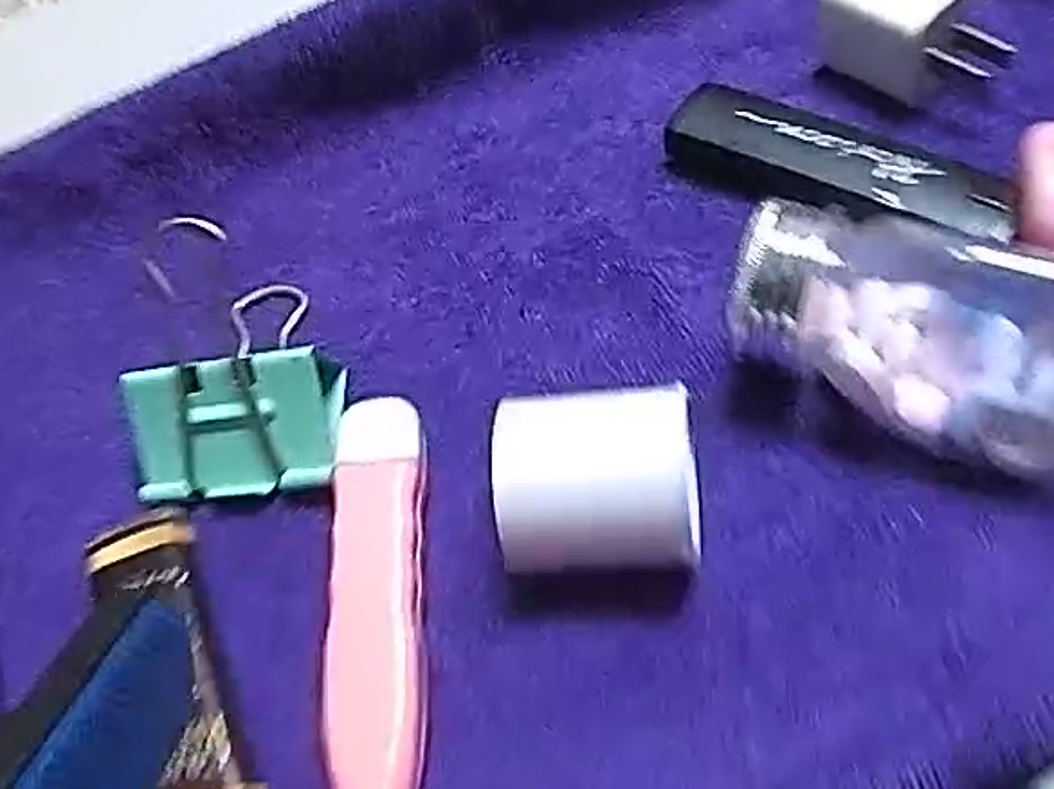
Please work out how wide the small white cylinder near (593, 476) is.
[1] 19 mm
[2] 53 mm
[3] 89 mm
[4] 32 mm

[4] 32 mm

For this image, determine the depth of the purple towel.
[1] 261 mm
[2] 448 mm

[1] 261 mm

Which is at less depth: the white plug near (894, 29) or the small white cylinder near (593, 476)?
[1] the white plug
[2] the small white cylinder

[2] the small white cylinder

